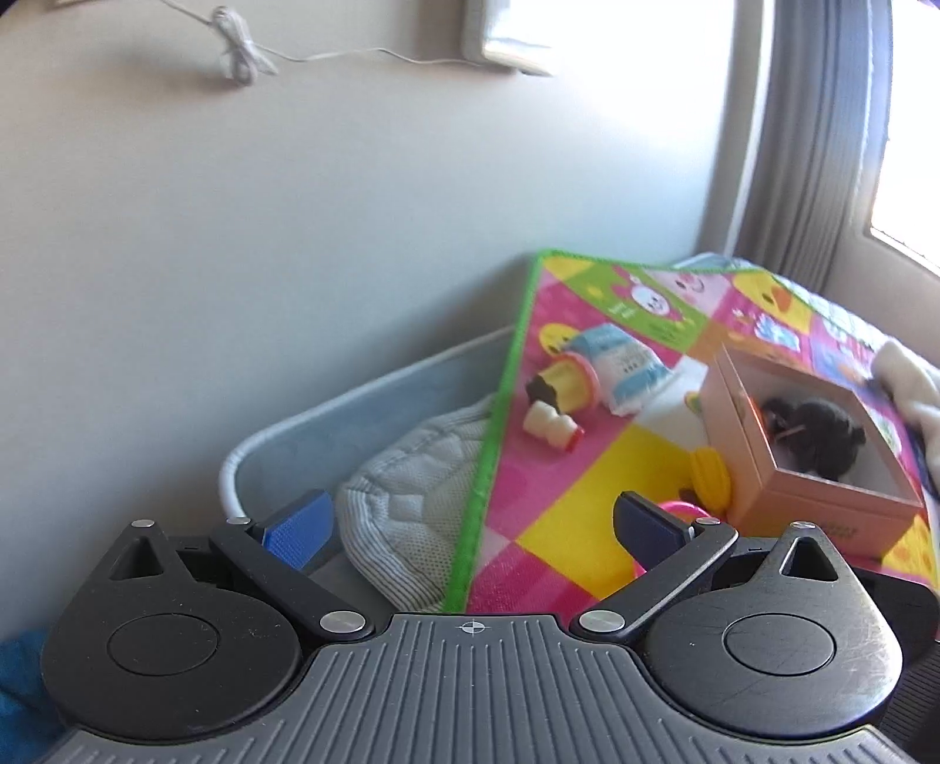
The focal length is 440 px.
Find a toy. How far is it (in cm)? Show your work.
Pixel: (543, 422)
Opposite edges: (527, 412), (579, 442)
Size in the image = sqrt((579 - 527)^2 + (442 - 412)^2) = 60 px
Actual size ≈ 4.5 cm
Distance from the camera = focal length * actual size / size in the image = 440 * 4.5 / 60 = 33.0 cm
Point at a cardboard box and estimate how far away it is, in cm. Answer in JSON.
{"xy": [752, 378], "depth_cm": 39.8}
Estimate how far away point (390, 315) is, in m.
0.466
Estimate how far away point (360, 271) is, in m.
0.413
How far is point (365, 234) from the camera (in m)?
0.397
